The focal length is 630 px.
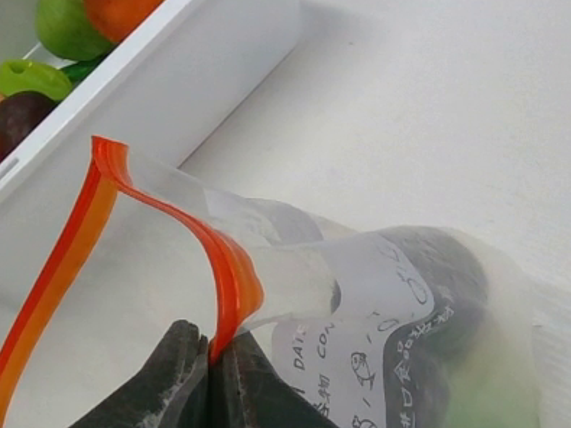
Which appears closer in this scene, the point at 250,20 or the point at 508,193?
the point at 508,193

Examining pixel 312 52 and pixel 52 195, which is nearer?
pixel 52 195

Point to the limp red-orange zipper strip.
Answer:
(64, 262)

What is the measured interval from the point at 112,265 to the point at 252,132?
167 mm

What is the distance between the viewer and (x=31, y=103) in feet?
1.852

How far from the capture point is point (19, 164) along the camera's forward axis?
405 mm

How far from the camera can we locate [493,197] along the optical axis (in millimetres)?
446

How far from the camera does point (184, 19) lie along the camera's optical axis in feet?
1.437

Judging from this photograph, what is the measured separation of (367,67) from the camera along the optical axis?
1.797 ft

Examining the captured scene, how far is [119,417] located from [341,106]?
1.535ft

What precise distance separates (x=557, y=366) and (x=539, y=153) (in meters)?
0.152

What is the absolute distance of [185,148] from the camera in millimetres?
539

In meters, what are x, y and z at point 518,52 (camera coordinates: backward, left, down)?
(-0.505, -0.176, -0.122)

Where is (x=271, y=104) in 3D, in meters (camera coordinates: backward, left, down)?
(-0.562, 0.015, -0.096)

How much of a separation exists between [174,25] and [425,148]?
20.5 centimetres

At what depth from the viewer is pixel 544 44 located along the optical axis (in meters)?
0.501

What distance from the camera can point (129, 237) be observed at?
0.504m

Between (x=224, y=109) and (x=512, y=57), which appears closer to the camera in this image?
(x=512, y=57)
